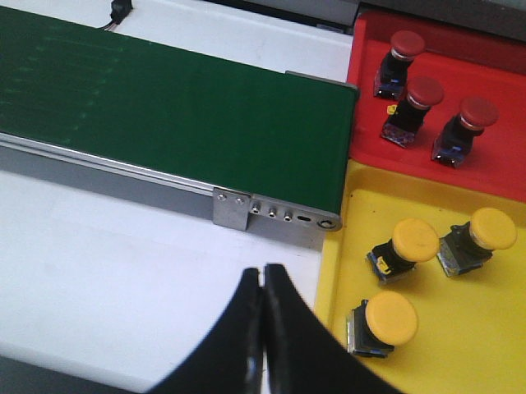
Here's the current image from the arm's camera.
- As a diptych made by cutting this image in two, which panel shows the yellow button at (391,318), right or left?
- Right
- With a depth crop keeping only points closer than some threshold, which of the yellow button at (391,318) or the red button at (406,41) could be kept while the other is removed?
- The yellow button
